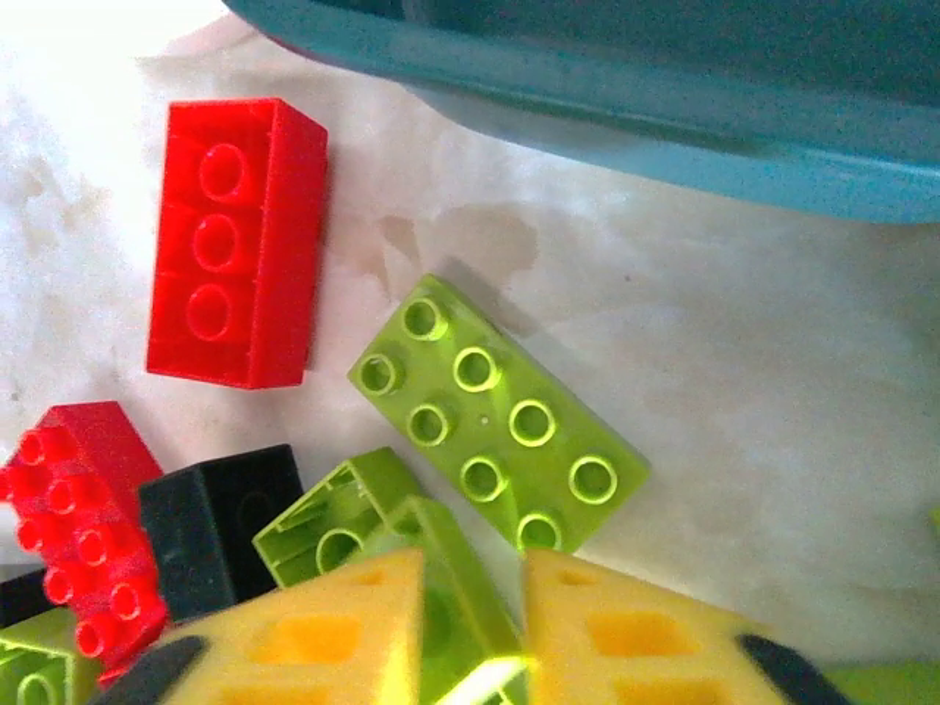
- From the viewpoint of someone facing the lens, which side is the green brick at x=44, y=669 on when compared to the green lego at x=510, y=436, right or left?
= right
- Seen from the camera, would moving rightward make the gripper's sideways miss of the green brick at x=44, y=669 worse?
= yes
